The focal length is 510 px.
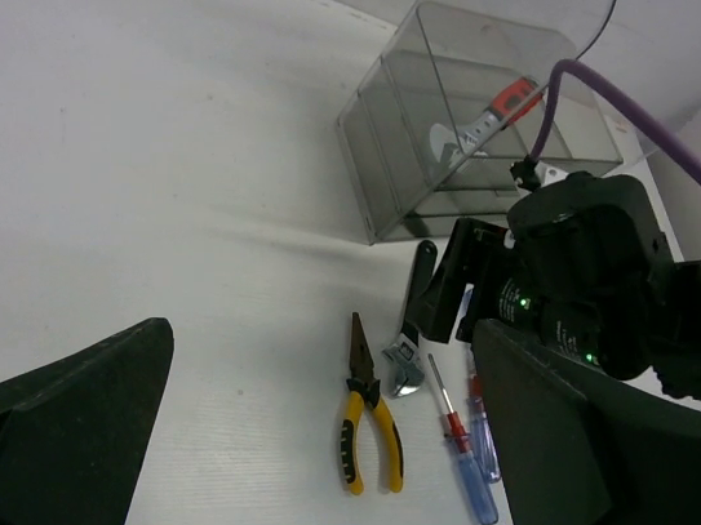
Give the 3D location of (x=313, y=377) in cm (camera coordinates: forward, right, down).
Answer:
(44.4, -3.3, 10.2)

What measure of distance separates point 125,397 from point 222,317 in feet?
1.040

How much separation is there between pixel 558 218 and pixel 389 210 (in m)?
0.246

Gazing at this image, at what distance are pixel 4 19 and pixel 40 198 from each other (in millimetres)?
189

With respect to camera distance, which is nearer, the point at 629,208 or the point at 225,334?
the point at 629,208

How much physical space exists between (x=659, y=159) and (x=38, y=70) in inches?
40.83

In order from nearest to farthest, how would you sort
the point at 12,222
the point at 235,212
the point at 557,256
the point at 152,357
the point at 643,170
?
1. the point at 152,357
2. the point at 557,256
3. the point at 12,222
4. the point at 235,212
5. the point at 643,170

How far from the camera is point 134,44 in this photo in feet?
1.675

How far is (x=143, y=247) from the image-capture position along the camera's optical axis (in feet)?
1.392

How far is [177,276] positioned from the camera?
426 millimetres

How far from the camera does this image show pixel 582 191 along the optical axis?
278 mm

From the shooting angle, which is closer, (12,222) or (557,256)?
(557,256)

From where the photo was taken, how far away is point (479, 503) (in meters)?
0.456

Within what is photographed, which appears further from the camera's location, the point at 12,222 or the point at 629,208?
the point at 12,222

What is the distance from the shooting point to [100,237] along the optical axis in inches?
16.15

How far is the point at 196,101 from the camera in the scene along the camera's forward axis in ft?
1.692

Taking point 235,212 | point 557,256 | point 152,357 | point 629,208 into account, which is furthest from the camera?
point 235,212

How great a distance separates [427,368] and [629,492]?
0.443 meters

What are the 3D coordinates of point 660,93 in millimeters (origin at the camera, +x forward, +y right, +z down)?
(908, 554, -302)

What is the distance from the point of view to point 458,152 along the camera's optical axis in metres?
0.430

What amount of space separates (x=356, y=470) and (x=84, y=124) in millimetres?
385

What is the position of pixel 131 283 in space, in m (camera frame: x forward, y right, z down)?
(0.406, -0.179, 0.017)

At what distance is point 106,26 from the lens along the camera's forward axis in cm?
50.3
